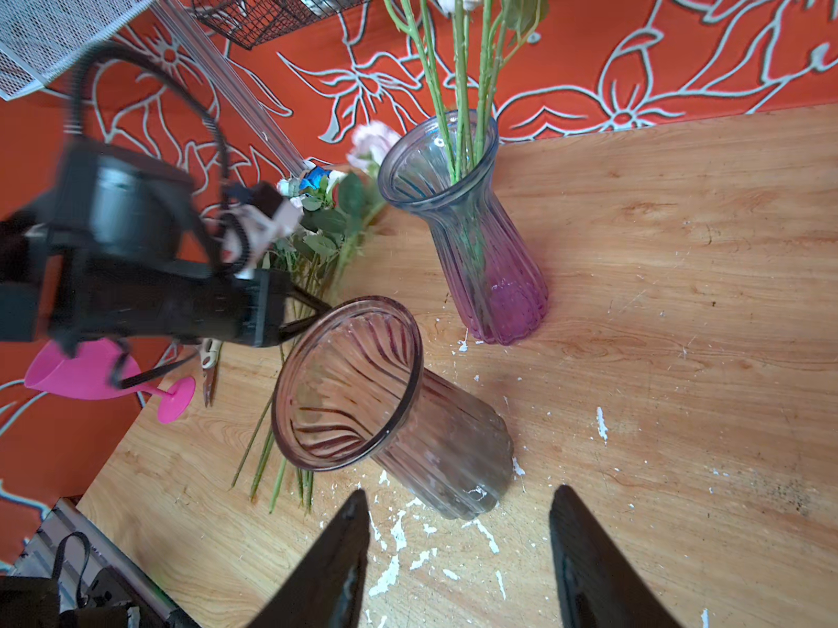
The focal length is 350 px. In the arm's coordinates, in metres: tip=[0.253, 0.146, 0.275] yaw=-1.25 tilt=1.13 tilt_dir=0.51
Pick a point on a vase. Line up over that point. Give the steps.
Vase: pixel (496, 284)
Going straight down, the gripper lands at: (582, 560)
Offset right in the picture ~ -0.032 m
Offset up in the picture ~ 0.209 m
Picture right, in the arm's axes = (cos(yaw), sin(yaw)) = (cos(-1.25), sin(-1.25)) = (0.315, -0.949)
Picture up, in the arm's axes = (-sin(yaw), cos(yaw)) = (0.949, 0.315)
Move = offset right * picture right + offset up * picture up = -0.032 * (0.315, -0.949) + 0.209 * (0.949, 0.315) = (0.188, 0.096) m
Target = tip + move = (0.253, 0.146) + (0.188, 0.096) = (0.441, 0.242) m
Distance to move = sqrt(0.188**2 + 0.096**2) = 0.211 m
Lined up to begin with (within 0.02 m)? 0.211 >= 0.02, so no
